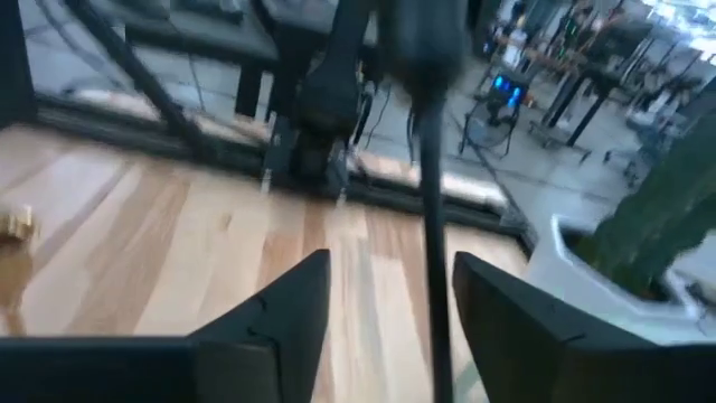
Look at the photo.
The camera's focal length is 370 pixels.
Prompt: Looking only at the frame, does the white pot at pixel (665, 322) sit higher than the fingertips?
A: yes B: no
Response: B: no

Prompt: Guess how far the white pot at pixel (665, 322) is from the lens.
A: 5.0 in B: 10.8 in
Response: B: 10.8 in

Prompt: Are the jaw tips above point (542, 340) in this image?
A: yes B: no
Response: A: yes

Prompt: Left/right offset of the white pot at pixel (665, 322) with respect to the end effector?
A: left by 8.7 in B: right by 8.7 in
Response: B: right by 8.7 in

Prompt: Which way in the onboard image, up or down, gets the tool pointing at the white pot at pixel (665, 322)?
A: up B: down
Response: B: down

